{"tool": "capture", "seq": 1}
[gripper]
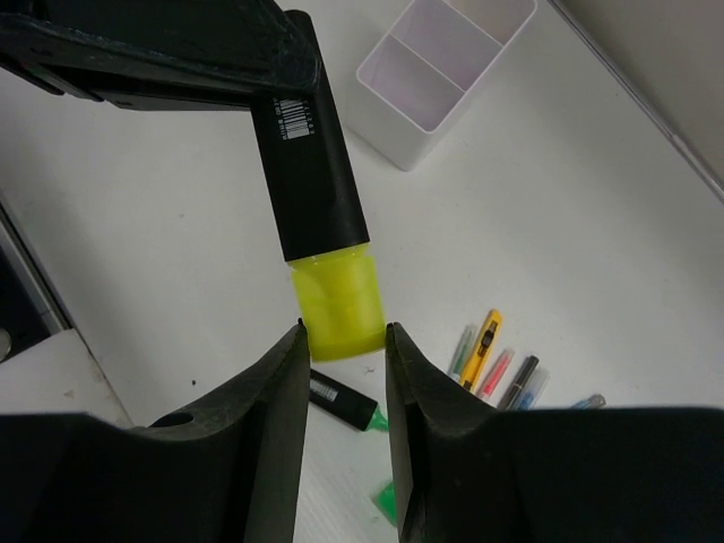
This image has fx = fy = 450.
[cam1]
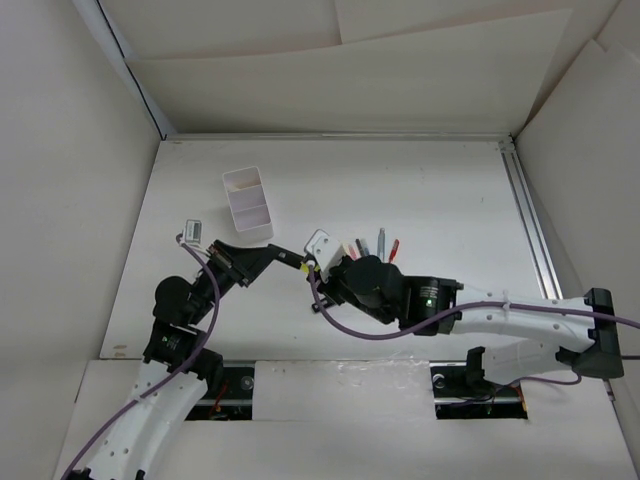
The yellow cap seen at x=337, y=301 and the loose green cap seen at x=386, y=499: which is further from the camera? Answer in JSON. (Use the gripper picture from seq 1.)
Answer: {"answer": "loose green cap"}
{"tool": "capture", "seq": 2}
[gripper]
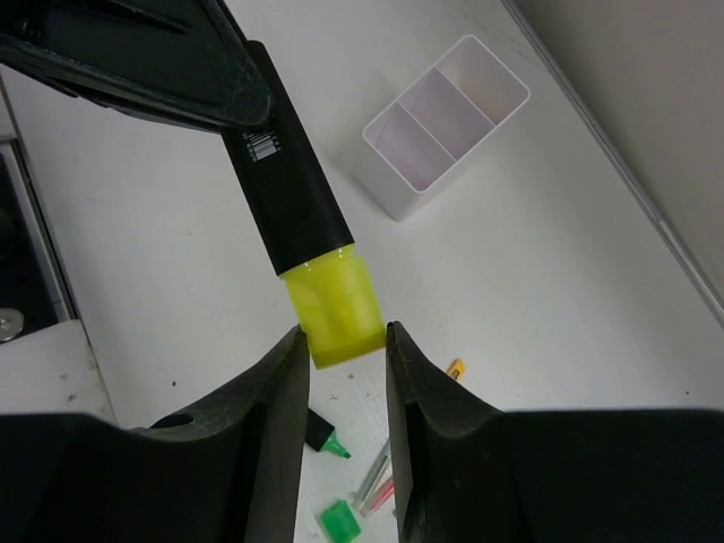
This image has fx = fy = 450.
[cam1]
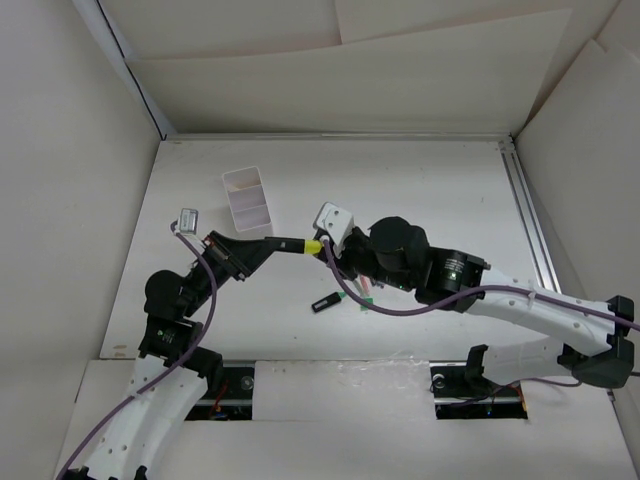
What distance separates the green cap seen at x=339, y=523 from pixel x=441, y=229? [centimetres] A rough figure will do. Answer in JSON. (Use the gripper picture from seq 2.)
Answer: {"answer_cm": 33}
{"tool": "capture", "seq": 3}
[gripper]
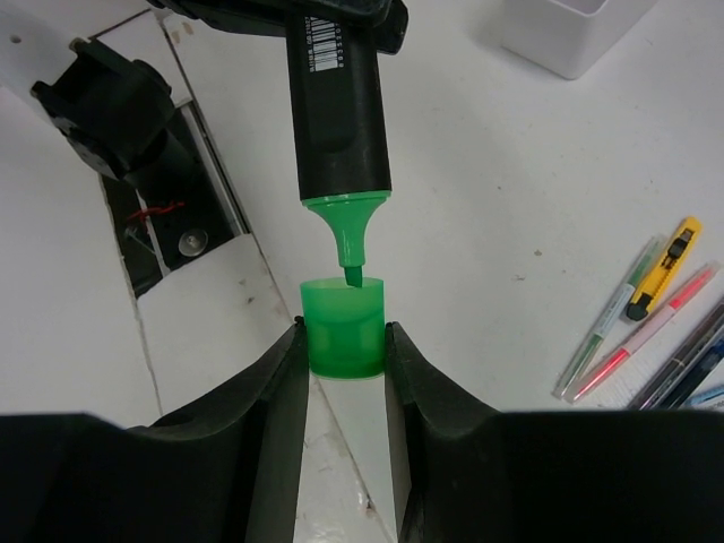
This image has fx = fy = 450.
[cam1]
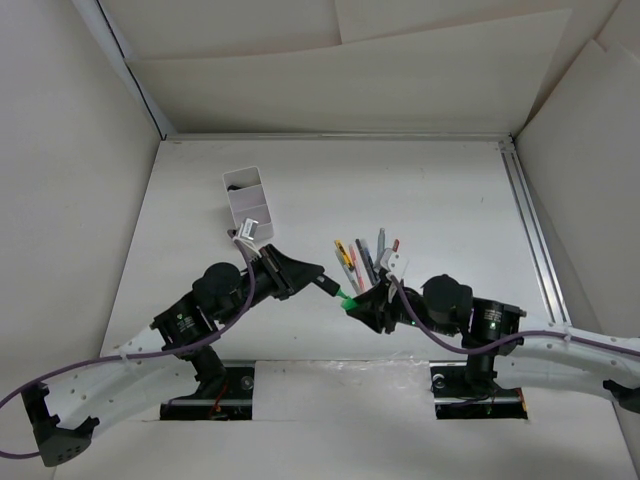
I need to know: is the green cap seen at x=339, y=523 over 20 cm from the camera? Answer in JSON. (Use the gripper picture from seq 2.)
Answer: {"answer": true}
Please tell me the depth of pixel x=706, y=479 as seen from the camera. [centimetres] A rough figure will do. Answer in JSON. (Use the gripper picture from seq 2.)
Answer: {"answer_cm": 3}
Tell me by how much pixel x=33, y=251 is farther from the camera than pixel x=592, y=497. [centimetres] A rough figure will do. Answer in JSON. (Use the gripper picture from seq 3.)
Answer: {"answer_cm": 44}
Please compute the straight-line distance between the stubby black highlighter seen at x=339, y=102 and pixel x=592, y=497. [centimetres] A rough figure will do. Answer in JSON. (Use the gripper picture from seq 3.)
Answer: {"answer_cm": 11}
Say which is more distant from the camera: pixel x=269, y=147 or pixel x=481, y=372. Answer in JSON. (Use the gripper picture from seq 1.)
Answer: {"answer": "pixel x=481, y=372"}
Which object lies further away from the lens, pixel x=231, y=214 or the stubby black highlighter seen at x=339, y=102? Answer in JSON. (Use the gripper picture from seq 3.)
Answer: {"answer": "pixel x=231, y=214"}
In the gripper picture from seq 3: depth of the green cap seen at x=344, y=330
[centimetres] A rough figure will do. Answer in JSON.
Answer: {"answer_cm": 13}
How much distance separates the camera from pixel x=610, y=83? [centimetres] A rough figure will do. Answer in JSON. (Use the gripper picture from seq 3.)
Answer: {"answer_cm": 42}
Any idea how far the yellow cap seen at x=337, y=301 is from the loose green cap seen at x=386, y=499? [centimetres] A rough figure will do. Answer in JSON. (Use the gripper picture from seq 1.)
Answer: {"answer_cm": 29}
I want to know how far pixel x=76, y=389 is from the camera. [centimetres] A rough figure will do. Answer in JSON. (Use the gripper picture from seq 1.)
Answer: {"answer_cm": 34}
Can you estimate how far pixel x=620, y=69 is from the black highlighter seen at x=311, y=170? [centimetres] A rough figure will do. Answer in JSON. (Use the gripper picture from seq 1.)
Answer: {"answer_cm": 67}
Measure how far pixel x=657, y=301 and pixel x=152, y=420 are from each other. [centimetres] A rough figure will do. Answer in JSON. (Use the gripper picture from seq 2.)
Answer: {"answer_cm": 61}
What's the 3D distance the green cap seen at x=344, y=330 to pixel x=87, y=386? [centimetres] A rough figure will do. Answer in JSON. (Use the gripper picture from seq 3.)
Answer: {"answer_cm": 37}
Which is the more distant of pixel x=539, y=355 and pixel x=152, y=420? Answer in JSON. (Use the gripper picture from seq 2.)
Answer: {"answer": "pixel x=539, y=355"}
